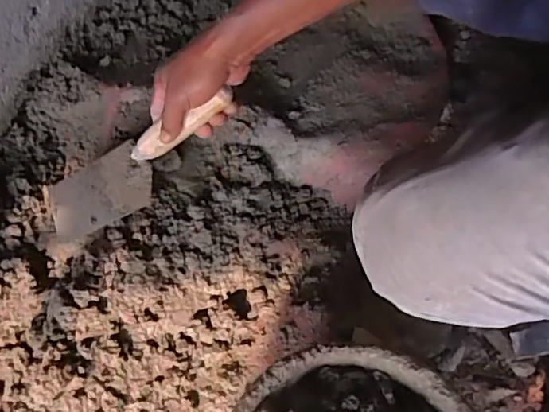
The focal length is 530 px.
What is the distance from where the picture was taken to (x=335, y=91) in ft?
2.693

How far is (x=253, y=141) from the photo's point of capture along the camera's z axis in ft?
2.487

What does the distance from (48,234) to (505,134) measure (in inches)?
22.42

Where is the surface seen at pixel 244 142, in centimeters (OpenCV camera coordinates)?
(-4.3, -9.1, 75.7)

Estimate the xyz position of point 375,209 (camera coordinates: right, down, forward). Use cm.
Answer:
(7.7, 0.3, 39.7)

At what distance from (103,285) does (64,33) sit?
0.380 m

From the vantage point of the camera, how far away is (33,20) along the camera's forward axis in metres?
0.697

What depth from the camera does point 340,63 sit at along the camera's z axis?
2.769 feet

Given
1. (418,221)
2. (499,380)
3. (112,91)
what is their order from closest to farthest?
(418,221), (499,380), (112,91)

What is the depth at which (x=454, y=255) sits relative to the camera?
0.359 meters

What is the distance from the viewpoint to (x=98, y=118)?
2.479 feet

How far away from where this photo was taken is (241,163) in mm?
738

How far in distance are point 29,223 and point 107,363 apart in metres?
0.228

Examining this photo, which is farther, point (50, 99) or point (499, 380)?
point (50, 99)

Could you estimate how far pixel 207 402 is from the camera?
641 millimetres

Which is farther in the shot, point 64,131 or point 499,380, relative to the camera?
point 64,131

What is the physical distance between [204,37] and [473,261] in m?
0.307

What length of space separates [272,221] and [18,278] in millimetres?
333

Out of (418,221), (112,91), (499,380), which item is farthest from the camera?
(112,91)

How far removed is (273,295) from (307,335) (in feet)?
0.229

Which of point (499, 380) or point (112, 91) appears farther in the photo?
point (112, 91)

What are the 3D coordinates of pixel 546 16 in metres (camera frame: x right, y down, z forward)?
(0.151, -0.106, 0.293)

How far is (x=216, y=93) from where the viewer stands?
0.527 meters
